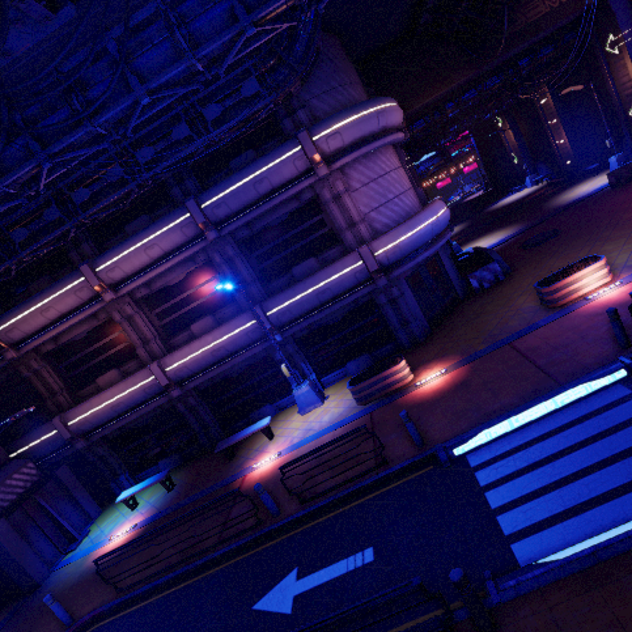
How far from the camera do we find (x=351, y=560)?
8.61m

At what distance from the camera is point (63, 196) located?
14192 millimetres

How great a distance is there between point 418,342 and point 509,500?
992 centimetres

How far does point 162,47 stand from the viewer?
866 cm

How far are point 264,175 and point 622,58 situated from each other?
21971 millimetres

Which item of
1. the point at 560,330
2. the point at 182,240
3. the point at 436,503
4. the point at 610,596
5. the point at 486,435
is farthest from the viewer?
the point at 182,240

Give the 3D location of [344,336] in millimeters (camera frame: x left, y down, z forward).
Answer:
(-1326, 929, 18123)

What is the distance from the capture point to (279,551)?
1021 cm

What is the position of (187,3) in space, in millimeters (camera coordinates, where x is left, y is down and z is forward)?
(2532, -6283, 8779)

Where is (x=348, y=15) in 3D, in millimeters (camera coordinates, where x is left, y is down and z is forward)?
(-1366, -11827, 16686)

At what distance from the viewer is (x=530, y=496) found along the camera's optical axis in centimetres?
753

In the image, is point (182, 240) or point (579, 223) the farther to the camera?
point (579, 223)

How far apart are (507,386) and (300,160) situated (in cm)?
1051

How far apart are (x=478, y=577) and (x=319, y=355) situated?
1225 centimetres

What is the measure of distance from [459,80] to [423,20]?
11.6 ft

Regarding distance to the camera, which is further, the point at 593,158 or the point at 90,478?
the point at 593,158

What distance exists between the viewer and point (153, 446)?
19952mm

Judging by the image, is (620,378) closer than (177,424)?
Yes

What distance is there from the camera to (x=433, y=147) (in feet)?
89.3

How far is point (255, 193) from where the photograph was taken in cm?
1595

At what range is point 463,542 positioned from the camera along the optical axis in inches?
293

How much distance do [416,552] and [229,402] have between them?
1279 cm

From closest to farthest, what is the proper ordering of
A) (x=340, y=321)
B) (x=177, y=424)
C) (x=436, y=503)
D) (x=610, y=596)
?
(x=610, y=596) → (x=436, y=503) → (x=340, y=321) → (x=177, y=424)
